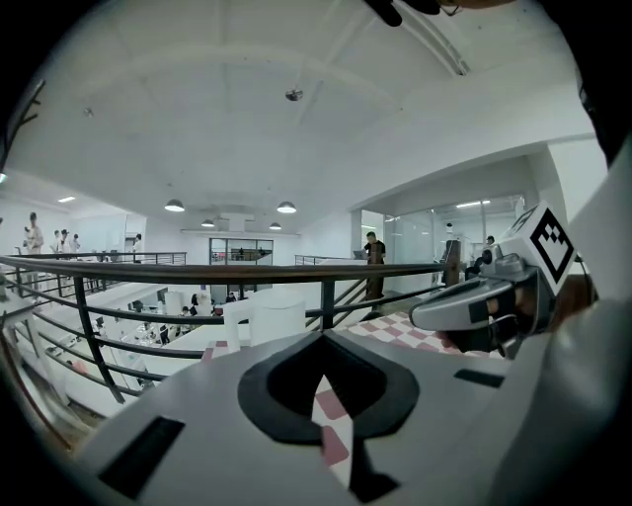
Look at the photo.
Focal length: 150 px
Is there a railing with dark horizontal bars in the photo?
Yes, there is.
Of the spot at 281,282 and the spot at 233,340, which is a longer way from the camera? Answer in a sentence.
Comparing how far the spot at 281,282 and the spot at 233,340 are from the camera, the farther is the spot at 281,282.
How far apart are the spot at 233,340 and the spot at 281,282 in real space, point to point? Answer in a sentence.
The spot at 281,282 lies at a distance from the spot at 233,340 of about 0.4 metres.
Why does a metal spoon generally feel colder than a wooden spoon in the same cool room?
Metal conducts heat away from the hand more quickly than wood does, although both spoons are at the same temperature.
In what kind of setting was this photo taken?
It was taken on an upper level of a large white indoor space that overlooks a lower work area.
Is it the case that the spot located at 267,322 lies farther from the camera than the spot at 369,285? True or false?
False
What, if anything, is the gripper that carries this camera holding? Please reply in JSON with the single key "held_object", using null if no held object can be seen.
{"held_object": null}
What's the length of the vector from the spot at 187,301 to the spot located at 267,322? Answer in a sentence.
The Euclidean distance from the spot at 187,301 to the spot located at 267,322 measures 7.9 metres.
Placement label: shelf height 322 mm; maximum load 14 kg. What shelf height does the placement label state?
322 mm
